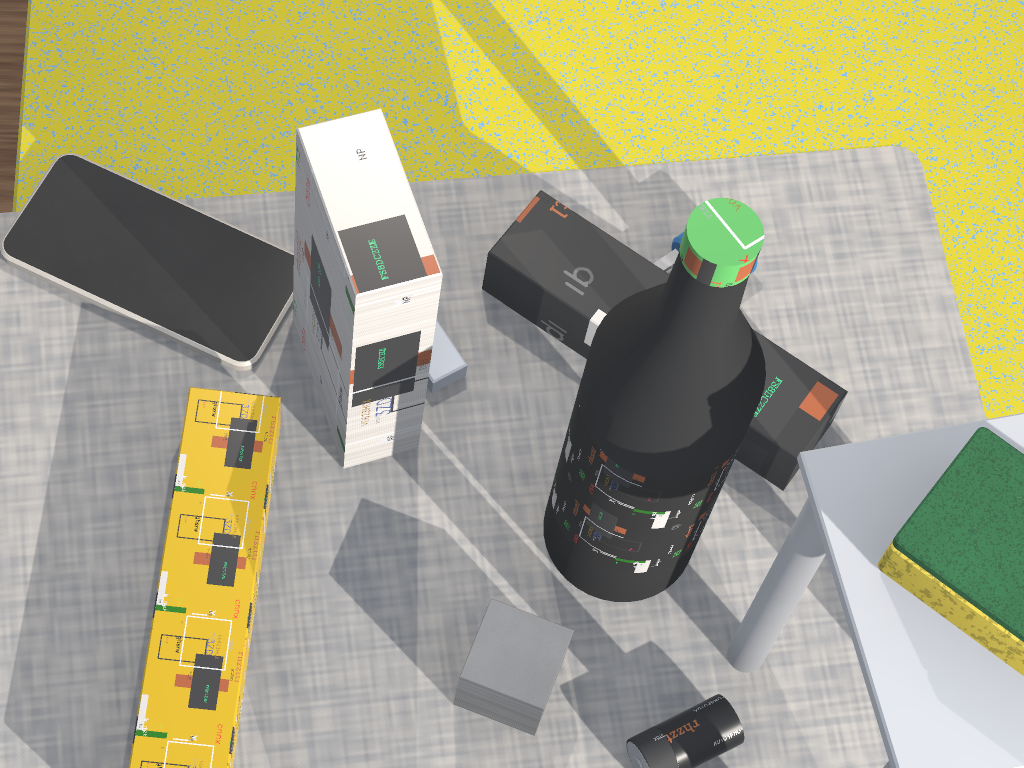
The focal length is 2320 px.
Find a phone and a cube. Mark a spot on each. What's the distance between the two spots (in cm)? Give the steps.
Phone: at (153, 261), depth ≈ 118.5 cm
Cube: at (512, 666), depth ≈ 107.3 cm
Gap in the image plane ≈ 26.7 cm
Depth gap = 118.5 − 107.3 = 11.2 cm
Straight-line distance = √(gap in the image plane² + depth gap²) = √(26.7² + 11.2²) = 29.0 cm
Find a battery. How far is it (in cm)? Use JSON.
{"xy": [688, 737], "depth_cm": 108.2}
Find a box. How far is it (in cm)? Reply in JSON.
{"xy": [363, 286], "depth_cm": 99.1}
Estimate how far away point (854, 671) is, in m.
1.132
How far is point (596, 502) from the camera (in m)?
1.047
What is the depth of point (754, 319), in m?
1.212
